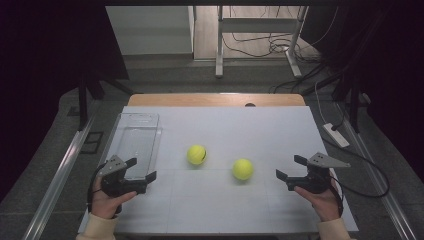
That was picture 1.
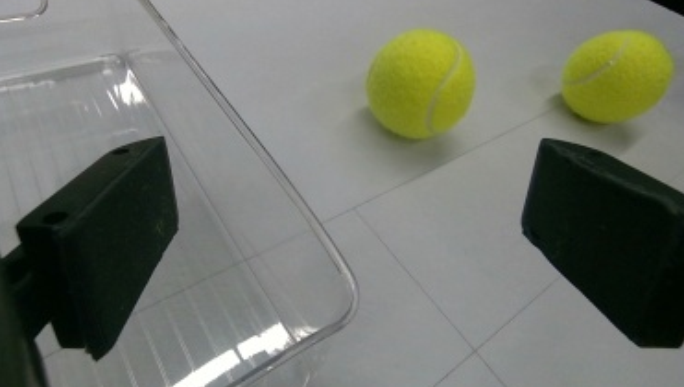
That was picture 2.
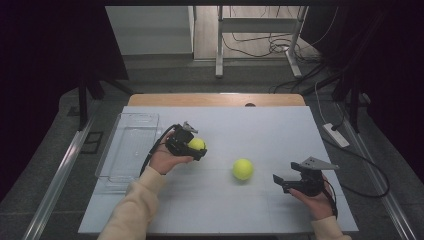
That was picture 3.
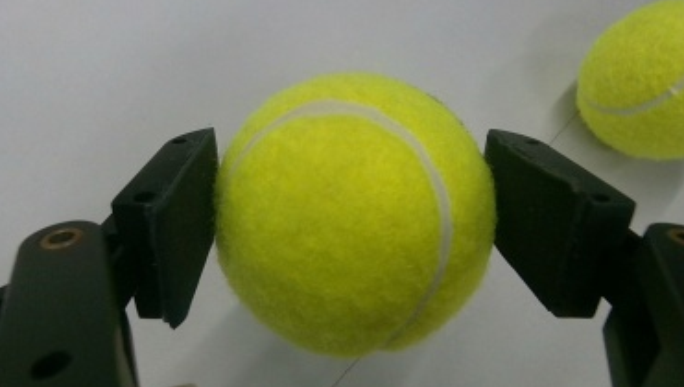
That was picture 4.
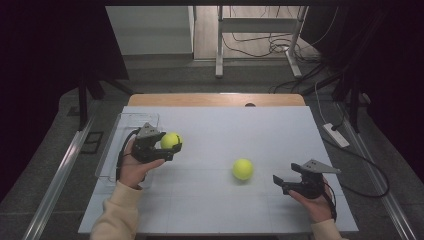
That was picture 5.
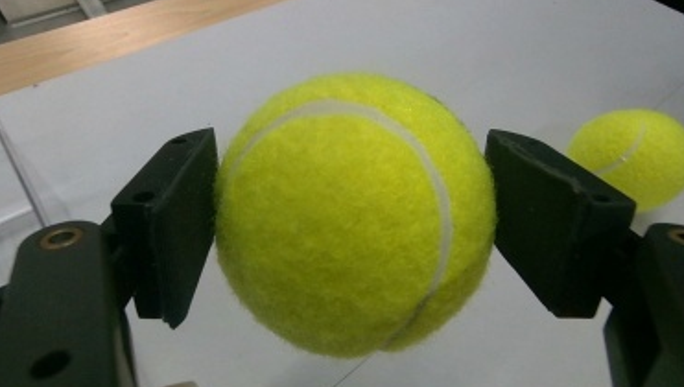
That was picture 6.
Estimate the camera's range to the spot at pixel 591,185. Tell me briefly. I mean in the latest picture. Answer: The spot at pixel 591,185 sits about 82 mm away.
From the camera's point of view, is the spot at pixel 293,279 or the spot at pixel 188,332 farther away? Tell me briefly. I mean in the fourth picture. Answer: The spot at pixel 188,332 is further.
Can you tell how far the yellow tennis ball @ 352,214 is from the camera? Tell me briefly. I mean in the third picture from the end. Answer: Approximately 81 mm.
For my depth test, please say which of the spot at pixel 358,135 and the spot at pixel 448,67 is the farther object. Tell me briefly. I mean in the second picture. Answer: The spot at pixel 358,135, it's more distant.
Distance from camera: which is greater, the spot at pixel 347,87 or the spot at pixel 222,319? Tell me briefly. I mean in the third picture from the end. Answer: It's the spot at pixel 222,319.
